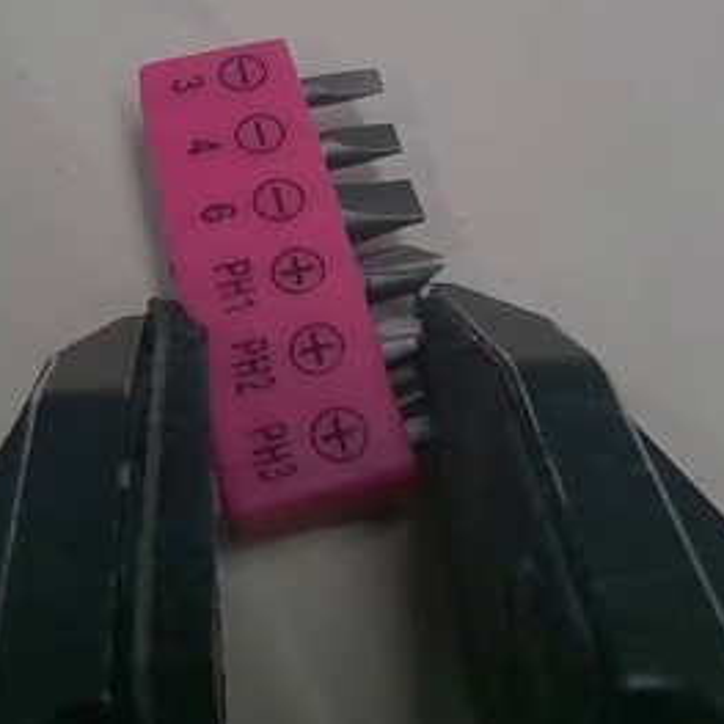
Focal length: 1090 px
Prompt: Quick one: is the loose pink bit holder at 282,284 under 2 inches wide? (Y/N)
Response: Y

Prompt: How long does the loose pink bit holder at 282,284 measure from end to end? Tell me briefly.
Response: Maybe 1.8 inches.

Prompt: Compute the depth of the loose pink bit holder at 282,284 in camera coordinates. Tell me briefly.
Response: 3.8 inches or so.

